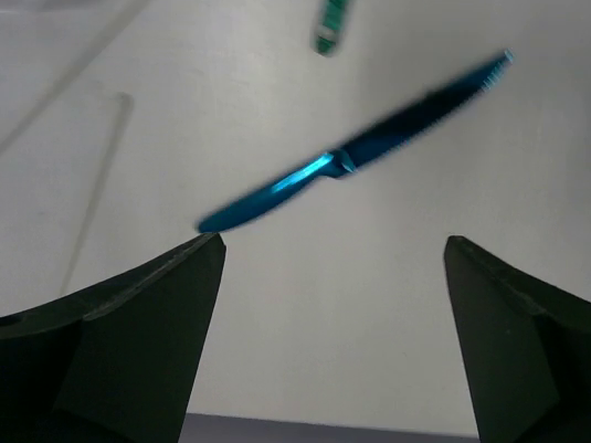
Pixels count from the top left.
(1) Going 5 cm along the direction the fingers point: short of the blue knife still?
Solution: yep
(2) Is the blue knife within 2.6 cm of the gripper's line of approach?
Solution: nope
